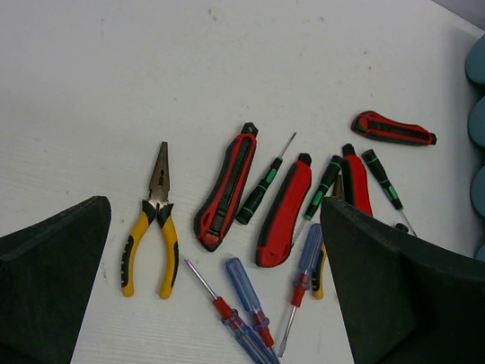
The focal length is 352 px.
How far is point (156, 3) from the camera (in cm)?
42.8
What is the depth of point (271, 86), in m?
0.47
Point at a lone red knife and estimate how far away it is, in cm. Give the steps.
Position in the image: (393, 127)
Opposite edges: (391, 142), (397, 121)
Apparent span = √((397 − 391)² + (142 − 121)²) = 22 px
Real span ≈ 3.2 cm
Distance = focal length × real span / apparent span = 352 × 3.2 / 22 = 51.2 cm
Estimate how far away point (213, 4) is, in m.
0.46
